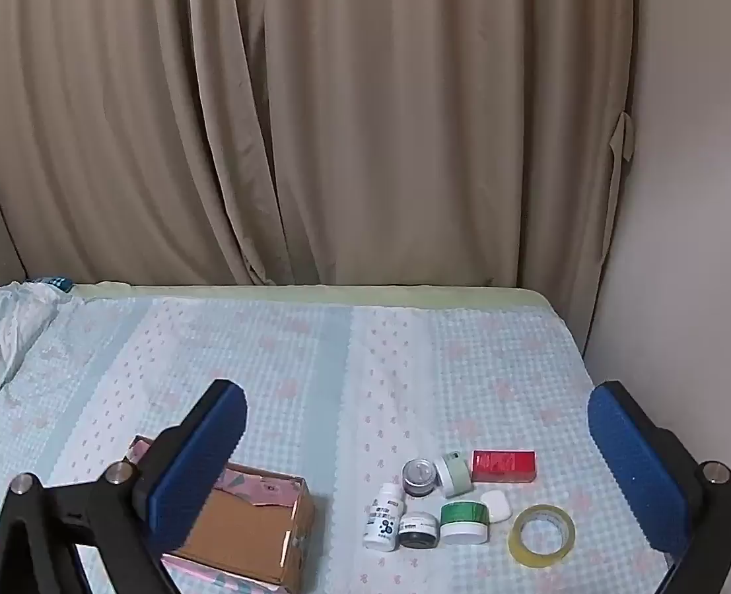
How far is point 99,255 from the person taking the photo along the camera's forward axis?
1080 mm

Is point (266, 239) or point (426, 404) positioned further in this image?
point (266, 239)

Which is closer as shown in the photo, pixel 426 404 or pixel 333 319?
pixel 426 404

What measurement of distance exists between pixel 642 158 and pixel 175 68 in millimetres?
1094

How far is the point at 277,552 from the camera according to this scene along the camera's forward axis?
1.666 ft

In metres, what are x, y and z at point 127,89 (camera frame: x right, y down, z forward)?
(-0.592, -0.476, 0.763)

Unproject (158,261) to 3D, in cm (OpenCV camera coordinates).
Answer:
(-61.0, -9.1, 108.0)

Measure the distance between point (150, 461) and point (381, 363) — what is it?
775 millimetres

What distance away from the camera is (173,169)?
35.77 inches

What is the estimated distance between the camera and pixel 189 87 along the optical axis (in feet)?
2.539

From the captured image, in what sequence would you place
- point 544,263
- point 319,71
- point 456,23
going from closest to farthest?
point 456,23 < point 319,71 < point 544,263

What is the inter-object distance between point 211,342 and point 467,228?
2.230 feet

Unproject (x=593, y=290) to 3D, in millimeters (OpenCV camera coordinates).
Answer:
(607, -10, 968)

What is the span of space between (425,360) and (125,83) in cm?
95.6

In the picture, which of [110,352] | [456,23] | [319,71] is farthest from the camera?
[110,352]

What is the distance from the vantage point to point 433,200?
90.2 cm

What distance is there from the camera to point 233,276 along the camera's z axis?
1127 mm

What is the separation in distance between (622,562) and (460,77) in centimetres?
94.8

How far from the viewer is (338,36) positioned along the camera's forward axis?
0.688 m

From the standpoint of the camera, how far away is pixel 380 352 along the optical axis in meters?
0.869

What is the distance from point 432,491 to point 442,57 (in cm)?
80.1

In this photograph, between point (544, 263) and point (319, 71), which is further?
point (544, 263)

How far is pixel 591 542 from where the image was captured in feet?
1.535
